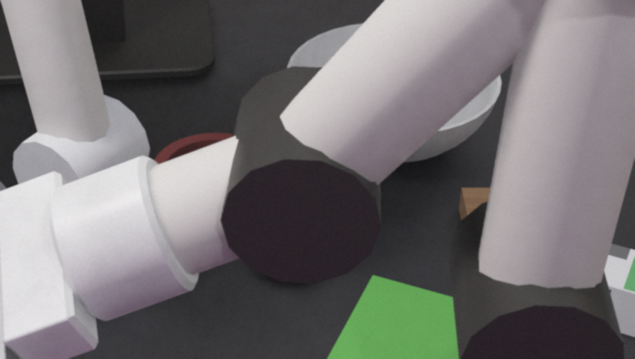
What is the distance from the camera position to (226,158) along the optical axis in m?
0.54

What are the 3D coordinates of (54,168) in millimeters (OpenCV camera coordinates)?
(-167, -7, 716)

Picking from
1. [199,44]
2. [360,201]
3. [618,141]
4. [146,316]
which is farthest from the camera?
[199,44]

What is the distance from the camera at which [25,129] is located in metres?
0.96

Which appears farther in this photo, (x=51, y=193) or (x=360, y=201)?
(x=51, y=193)

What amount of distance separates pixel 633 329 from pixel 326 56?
1.209 feet

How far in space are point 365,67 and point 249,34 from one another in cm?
63.6

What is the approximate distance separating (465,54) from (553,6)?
0.04 m

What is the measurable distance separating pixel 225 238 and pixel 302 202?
4.6cm

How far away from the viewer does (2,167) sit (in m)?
0.92

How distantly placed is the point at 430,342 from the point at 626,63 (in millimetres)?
366

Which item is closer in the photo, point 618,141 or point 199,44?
point 618,141

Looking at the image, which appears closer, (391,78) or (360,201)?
(391,78)

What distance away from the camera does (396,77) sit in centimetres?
47.2

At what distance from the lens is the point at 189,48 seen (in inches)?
41.74

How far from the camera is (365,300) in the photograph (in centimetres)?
79.4

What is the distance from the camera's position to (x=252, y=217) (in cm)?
52.4

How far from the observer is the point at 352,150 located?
503mm

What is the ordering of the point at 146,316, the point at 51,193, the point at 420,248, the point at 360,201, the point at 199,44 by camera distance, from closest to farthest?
the point at 360,201 → the point at 51,193 → the point at 146,316 → the point at 420,248 → the point at 199,44

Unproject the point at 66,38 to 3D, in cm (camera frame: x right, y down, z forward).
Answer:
(-15.2, -8.5, 68.4)

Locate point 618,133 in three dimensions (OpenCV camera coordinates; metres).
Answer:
(0.121, -0.018, 0.454)

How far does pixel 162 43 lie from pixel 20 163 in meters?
0.36

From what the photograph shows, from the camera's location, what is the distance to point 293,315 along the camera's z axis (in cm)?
78.7
